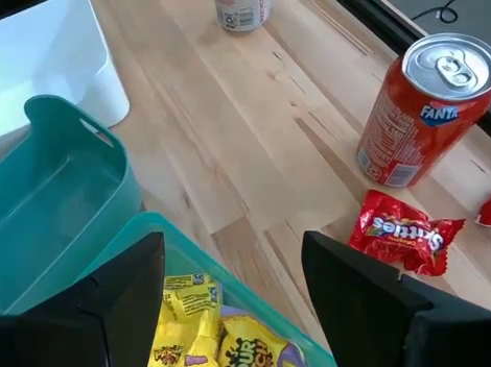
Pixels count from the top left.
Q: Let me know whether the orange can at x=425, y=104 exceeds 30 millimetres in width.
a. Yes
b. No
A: a
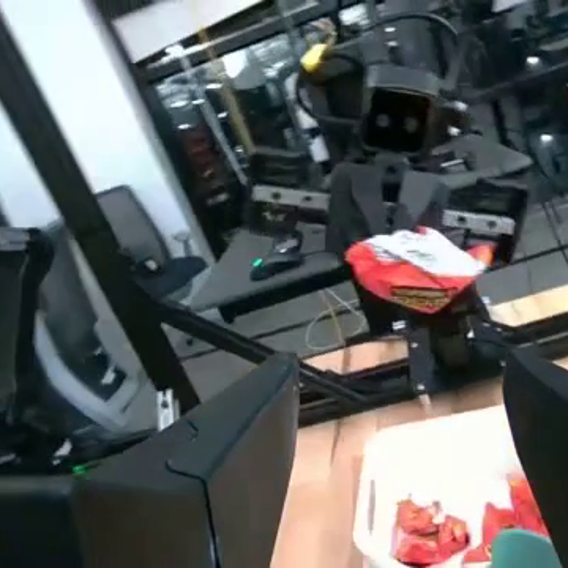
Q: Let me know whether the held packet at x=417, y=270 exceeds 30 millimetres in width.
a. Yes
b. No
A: a
